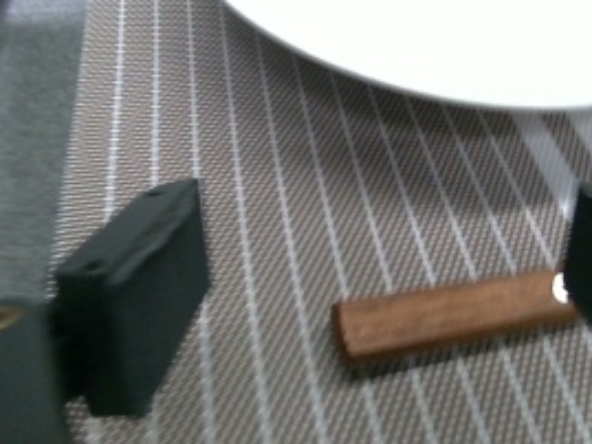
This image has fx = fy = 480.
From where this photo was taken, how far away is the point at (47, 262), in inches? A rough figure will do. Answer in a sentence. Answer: Looking through the camera, the point at (47, 262) is about 33 in away.
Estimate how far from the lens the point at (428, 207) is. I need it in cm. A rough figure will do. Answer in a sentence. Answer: The estimated depth of the point at (428, 207) from the camera is 15 cm.
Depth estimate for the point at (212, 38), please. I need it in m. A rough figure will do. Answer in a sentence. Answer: In camera coordinates, the point at (212, 38) has a depth of 0.19 m.
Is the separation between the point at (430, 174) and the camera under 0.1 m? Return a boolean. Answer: False
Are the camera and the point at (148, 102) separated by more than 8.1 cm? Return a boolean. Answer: True
